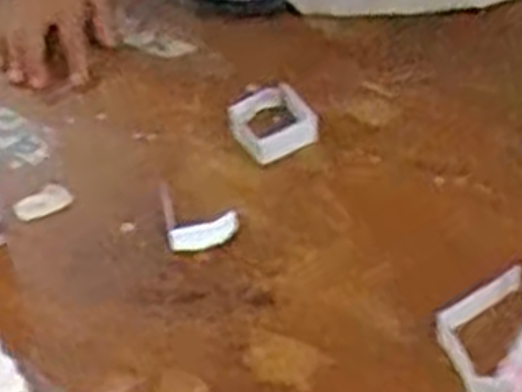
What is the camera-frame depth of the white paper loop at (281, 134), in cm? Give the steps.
Opposite edges: (236, 141), (308, 105)
Real span across the line of sight ≈ 6.7 cm
Apparent span = √((308 − 236)² + (141 − 105)²) = 80 px
Focal length ≈ 1150 px
Depth = focal length × real span ÷ apparent span = 1150 × 6.7 ÷ 80 = 96.3 cm
